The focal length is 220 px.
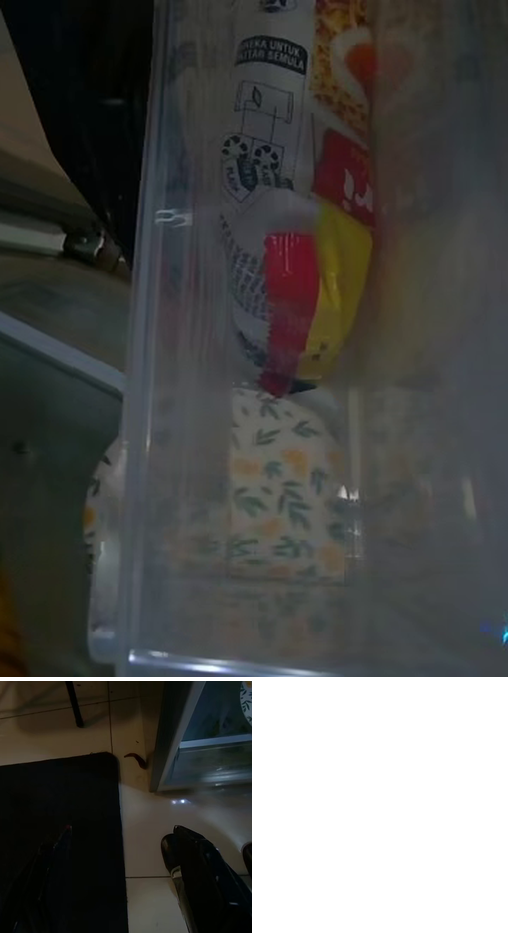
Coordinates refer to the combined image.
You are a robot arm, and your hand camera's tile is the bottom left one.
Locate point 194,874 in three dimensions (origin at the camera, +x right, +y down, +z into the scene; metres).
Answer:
(0.026, 0.026, 0.086)

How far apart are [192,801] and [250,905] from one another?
60.0cm

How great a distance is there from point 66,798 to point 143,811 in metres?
0.236

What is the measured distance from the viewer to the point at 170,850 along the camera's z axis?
584 mm

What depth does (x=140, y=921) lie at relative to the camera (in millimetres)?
586

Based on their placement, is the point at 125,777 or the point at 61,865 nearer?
the point at 61,865

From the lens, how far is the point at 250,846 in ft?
2.009

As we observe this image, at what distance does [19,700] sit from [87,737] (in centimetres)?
31.6

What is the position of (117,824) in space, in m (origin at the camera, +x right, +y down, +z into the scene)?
(-0.022, 0.051, 0.629)

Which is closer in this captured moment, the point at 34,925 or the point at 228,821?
the point at 34,925

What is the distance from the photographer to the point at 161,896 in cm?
59.3

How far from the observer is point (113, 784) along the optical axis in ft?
2.149

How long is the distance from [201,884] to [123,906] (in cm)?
56.8

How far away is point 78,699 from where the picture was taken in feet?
2.489

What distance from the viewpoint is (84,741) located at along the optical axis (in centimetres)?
72.7

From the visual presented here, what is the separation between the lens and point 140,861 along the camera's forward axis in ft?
2.013

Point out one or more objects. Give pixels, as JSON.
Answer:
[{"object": "black floor mat", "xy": [25, 845]}]
